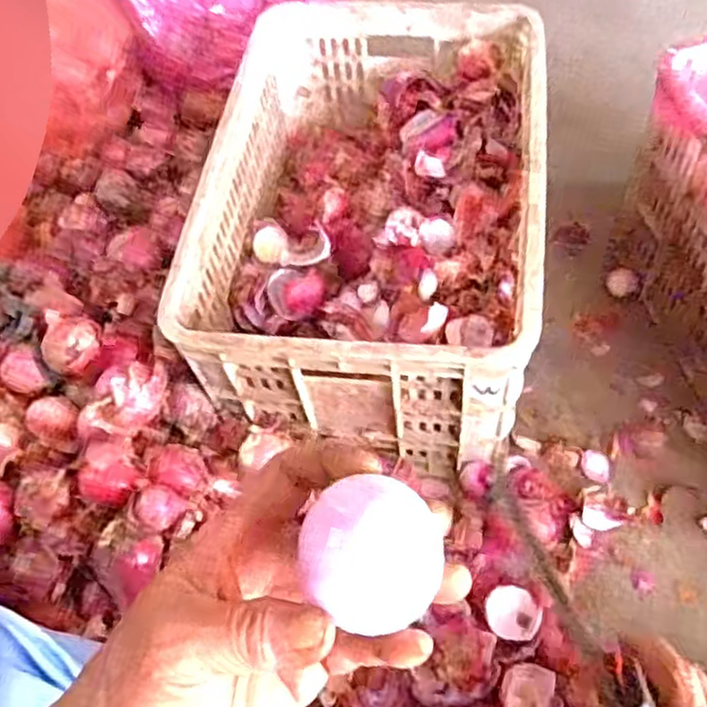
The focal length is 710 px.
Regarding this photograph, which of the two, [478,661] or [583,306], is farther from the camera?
[583,306]

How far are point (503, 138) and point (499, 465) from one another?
39.9 centimetres

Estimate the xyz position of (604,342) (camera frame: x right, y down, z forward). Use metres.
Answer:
(0.345, -0.015, 0.961)

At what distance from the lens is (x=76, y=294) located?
887 mm

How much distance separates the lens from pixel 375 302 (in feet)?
2.574

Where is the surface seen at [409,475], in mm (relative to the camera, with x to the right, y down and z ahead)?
(68, 146, 845)

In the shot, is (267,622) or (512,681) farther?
(512,681)

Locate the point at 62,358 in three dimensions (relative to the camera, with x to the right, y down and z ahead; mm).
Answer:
(-320, 6, 786)

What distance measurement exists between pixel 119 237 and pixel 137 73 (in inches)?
14.46

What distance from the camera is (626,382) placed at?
0.928m

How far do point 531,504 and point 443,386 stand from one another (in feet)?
0.730

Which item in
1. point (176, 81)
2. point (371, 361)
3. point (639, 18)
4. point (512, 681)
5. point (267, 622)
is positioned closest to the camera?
point (267, 622)

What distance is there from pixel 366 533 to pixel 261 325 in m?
0.615

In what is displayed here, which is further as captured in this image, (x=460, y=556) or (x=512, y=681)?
(x=460, y=556)

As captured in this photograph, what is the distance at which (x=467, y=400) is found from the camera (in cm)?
70.5

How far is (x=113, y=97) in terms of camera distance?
1.162 metres

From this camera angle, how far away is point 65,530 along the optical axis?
72.5cm

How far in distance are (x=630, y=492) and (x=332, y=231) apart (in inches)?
18.76

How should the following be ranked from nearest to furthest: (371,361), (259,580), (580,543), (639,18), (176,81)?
(259,580) → (371,361) → (580,543) → (176,81) → (639,18)

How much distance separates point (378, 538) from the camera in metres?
0.255

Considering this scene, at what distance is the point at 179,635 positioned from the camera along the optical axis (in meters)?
0.245

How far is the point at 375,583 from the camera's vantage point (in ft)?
0.829

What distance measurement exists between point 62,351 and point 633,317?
725 millimetres
